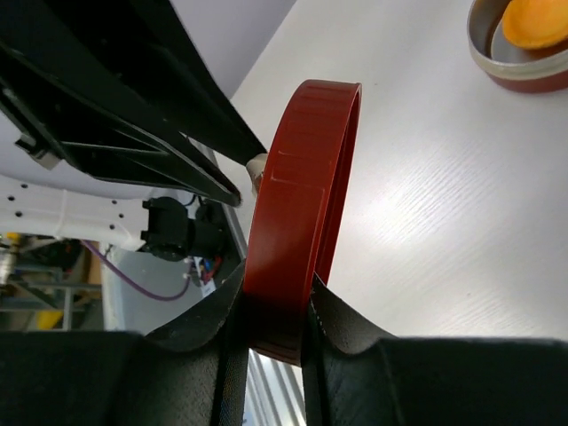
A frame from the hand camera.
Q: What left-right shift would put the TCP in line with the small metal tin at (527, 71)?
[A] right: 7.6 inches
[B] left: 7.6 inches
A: [A] right: 7.6 inches
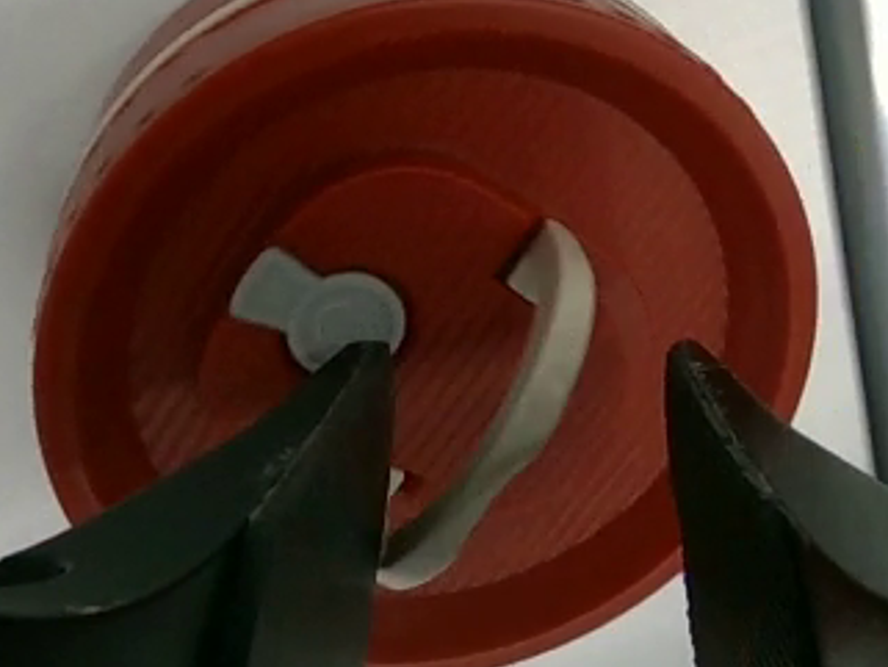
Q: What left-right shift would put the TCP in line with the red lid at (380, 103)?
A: left: 0.7 inches
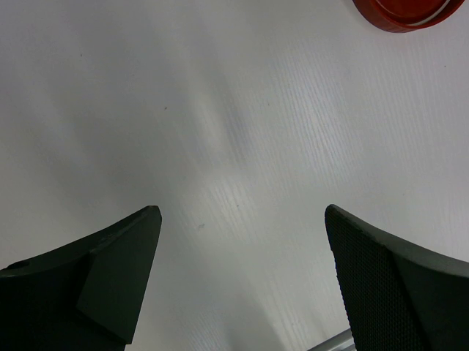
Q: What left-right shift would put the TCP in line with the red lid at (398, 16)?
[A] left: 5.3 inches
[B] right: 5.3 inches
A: [B] right: 5.3 inches
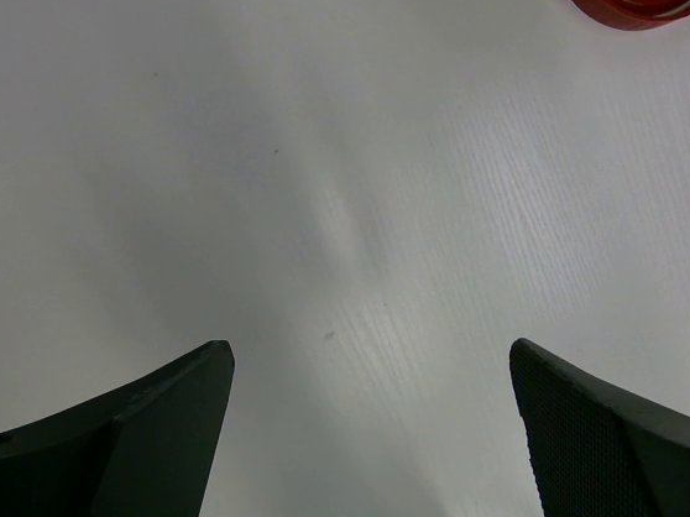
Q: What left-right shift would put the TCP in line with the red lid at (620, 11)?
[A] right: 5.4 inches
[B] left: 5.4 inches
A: [A] right: 5.4 inches
